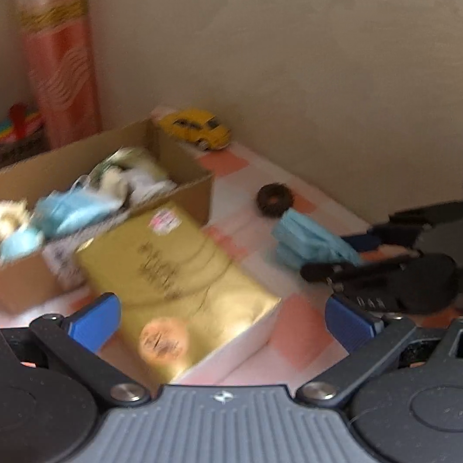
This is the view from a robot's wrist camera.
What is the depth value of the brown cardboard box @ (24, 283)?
22.7 cm
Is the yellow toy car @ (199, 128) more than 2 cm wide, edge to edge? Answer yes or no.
yes
